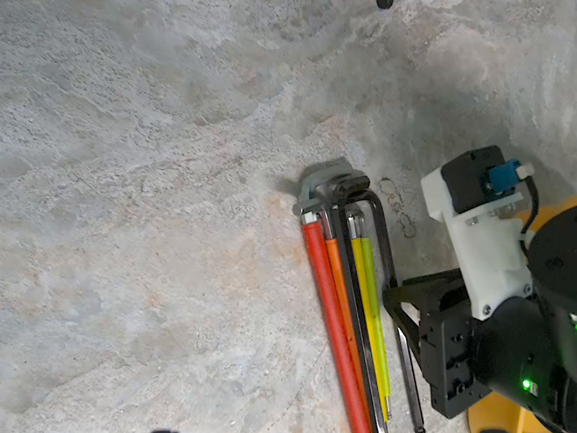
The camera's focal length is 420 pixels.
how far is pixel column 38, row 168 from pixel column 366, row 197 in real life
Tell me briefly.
roughly 8.7 inches
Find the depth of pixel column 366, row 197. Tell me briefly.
Roughly 13.2 inches from the viewpoint.
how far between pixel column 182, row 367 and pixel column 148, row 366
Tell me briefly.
0.8 inches or so.
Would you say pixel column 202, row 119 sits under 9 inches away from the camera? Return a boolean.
False
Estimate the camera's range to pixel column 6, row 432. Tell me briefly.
It's 10.0 inches away.
